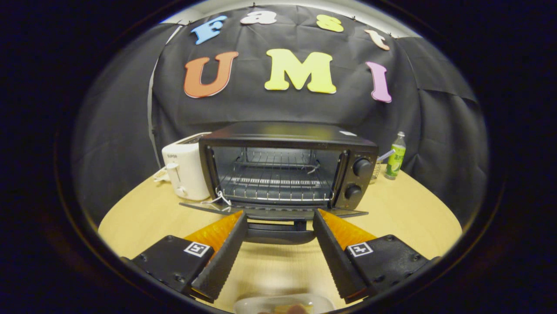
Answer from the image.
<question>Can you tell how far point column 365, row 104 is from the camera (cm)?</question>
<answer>57.3 cm</answer>
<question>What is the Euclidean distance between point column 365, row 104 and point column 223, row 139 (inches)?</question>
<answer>27.4 in</answer>
